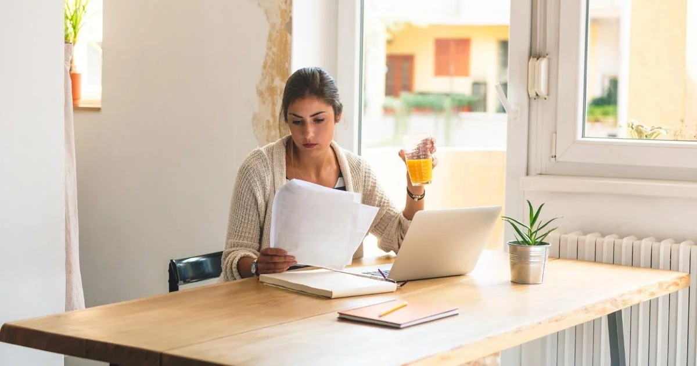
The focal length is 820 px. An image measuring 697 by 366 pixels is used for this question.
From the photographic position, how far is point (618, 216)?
2.46 metres

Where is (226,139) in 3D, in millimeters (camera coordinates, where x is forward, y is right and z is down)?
(3143, -467, -166)

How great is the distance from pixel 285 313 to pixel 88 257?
2.18 meters

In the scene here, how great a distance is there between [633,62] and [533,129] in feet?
1.21

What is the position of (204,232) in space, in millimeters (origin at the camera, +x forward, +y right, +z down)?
(3211, -564, 192)

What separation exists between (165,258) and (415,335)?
2.08m

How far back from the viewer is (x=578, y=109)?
254cm

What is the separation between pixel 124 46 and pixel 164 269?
92 centimetres

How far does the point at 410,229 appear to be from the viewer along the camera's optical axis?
6.16 ft

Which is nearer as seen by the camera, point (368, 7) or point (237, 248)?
point (237, 248)

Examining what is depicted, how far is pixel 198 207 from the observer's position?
3221 millimetres

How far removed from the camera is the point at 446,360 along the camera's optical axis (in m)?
1.33

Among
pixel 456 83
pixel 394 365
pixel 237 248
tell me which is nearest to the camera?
pixel 394 365

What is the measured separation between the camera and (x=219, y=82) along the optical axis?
10.3ft

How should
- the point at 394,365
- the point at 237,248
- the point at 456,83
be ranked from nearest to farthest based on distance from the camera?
the point at 394,365
the point at 237,248
the point at 456,83

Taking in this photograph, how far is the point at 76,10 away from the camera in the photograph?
340 cm

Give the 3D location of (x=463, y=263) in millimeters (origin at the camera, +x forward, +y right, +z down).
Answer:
(2023, 285, 199)

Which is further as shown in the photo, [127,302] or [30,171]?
[30,171]

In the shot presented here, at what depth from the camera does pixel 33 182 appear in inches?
93.9

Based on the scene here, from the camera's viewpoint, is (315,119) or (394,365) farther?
(315,119)

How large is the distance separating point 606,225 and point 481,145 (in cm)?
53

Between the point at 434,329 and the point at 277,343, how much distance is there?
294 millimetres

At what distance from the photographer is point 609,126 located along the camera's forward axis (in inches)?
99.6
